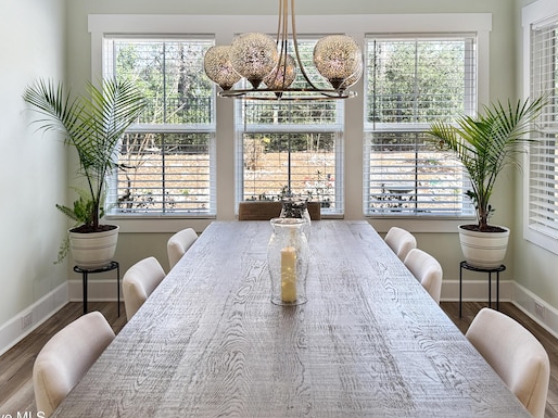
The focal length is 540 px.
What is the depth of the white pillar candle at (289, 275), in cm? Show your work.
Endpoints: (288, 247), (288, 303)
Physical size: about 19.7 cm
Size in pixels = 303 - 247 = 56 px
Depth = focal length * physical size / size in pixels = 540 * 19.7 / 56 = 190.0 cm
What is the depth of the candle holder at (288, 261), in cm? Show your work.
Endpoints: (288, 218), (288, 305)
Physical size: about 30.4 cm
Size in pixels = 305 - 218 = 87 px
Depth = focal length * physical size / size in pixels = 540 * 30.4 / 87 = 188.7 cm
